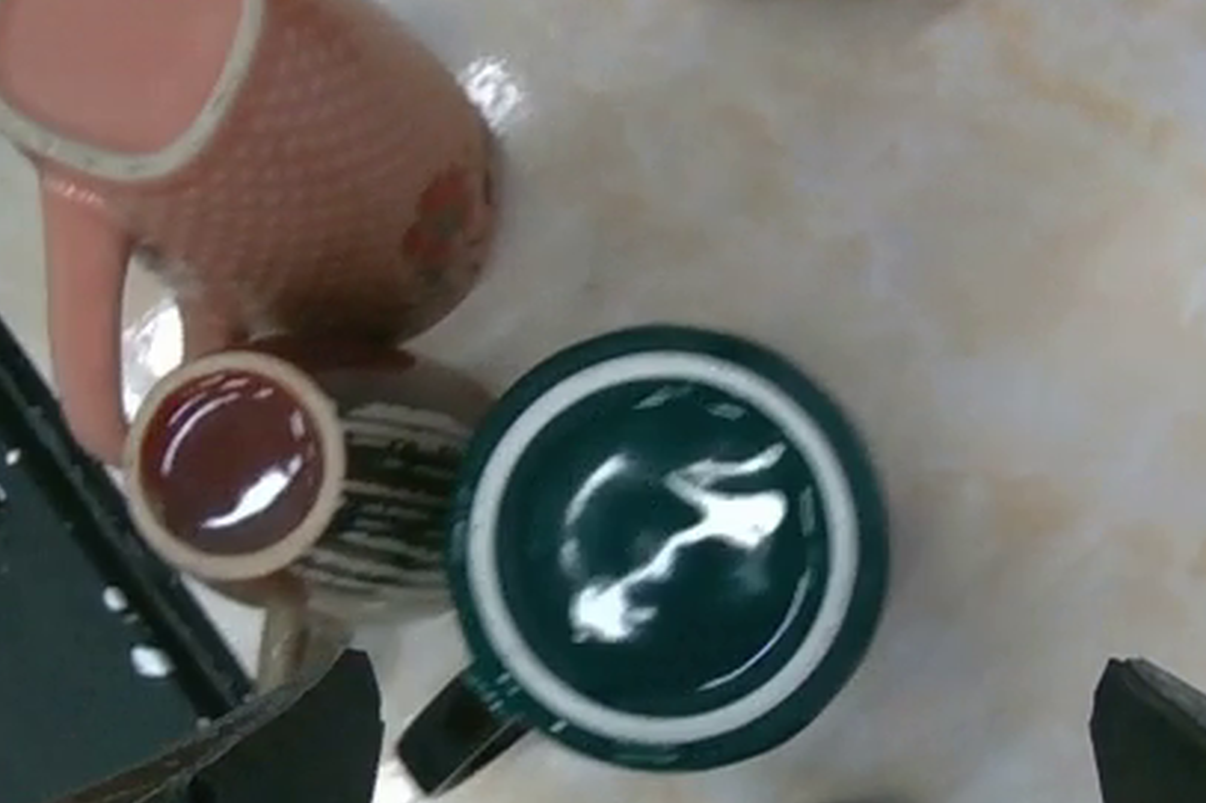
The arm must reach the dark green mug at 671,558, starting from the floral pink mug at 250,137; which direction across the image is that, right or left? right
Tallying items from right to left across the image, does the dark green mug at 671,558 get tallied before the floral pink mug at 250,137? yes
